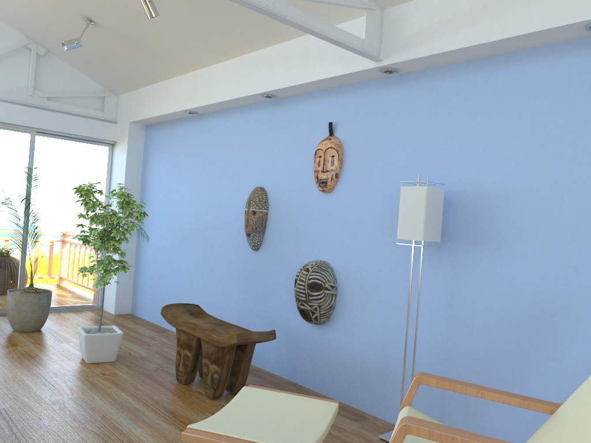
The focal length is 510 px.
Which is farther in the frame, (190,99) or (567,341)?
(190,99)

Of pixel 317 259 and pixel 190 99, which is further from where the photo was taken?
pixel 190 99

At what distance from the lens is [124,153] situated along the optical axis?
19.2 ft

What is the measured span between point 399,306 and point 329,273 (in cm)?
59

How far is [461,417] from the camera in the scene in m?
2.84

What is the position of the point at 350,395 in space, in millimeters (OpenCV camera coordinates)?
(366, 1172, 3437)

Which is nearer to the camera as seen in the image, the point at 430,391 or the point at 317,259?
the point at 430,391

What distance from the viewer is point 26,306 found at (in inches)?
183

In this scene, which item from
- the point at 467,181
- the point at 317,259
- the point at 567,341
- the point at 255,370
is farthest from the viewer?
the point at 255,370

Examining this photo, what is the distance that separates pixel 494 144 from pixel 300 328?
191 centimetres

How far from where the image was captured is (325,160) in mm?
3665

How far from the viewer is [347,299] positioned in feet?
11.5

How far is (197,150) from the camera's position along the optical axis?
508 centimetres

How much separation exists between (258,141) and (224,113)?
2.05 ft

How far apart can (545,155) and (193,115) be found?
3536 mm

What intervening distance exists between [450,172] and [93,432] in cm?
244

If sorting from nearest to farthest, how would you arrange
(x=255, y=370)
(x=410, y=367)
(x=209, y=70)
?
(x=410, y=367)
(x=255, y=370)
(x=209, y=70)

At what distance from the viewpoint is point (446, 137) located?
119 inches

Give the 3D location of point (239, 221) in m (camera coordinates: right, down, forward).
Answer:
(-0.49, 0.00, 4.48)

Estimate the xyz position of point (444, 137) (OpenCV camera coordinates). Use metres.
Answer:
(0.88, -0.50, 3.02)

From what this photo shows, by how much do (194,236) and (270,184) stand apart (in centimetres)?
123

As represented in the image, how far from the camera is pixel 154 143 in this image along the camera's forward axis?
576 centimetres

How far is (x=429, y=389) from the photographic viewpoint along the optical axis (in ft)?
9.82
